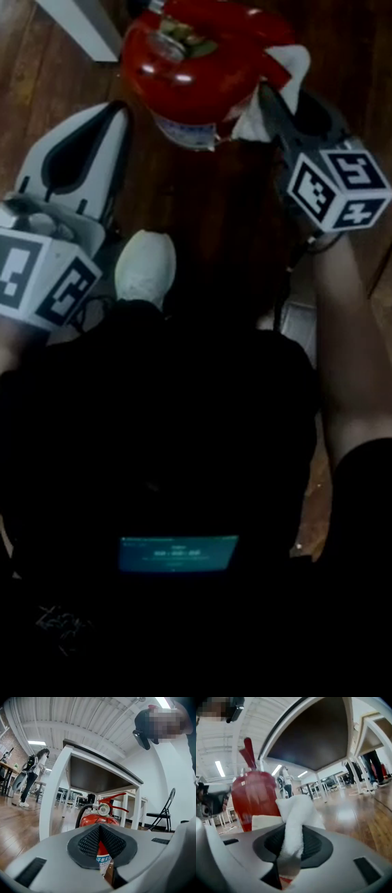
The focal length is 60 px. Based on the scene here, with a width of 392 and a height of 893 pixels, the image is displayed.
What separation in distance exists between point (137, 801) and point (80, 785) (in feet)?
3.106

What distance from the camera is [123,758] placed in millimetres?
2525

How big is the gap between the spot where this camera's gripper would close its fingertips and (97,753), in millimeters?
389

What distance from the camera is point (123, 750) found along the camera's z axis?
226.8 cm

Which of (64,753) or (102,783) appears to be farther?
(102,783)

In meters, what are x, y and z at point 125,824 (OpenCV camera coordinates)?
(0.782, 0.862, 1.455)

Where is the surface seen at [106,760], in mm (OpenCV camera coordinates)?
(60, -251, 371)

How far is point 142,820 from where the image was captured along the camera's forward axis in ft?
4.237

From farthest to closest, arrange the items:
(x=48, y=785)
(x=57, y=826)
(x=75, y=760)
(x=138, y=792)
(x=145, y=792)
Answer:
(x=145, y=792), (x=57, y=826), (x=138, y=792), (x=75, y=760), (x=48, y=785)

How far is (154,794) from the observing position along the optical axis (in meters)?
1.200

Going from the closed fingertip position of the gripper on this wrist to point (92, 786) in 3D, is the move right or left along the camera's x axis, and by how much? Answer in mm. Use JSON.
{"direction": "left", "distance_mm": 105}

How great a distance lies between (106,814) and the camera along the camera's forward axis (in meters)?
0.174

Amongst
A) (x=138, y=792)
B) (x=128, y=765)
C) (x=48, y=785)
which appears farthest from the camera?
(x=128, y=765)

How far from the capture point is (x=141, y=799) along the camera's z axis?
0.533 metres

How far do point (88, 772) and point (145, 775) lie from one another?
1.991m

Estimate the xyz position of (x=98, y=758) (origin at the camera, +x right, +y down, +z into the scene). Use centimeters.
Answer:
(0.5, -25.2, 35.4)

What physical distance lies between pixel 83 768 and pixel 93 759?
19.1cm

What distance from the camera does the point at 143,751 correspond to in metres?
1.595

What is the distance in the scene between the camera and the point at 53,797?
233mm

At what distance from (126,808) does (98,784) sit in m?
0.602

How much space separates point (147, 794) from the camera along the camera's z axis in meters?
1.411

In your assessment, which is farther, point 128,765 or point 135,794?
point 128,765

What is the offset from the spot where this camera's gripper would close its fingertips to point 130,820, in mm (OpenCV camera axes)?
(1096, 821, 1623)

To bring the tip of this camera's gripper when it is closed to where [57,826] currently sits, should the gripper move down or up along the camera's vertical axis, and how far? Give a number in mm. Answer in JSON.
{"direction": "down", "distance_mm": 416}

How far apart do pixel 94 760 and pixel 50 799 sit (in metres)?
0.330

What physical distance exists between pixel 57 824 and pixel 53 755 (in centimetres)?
471.6
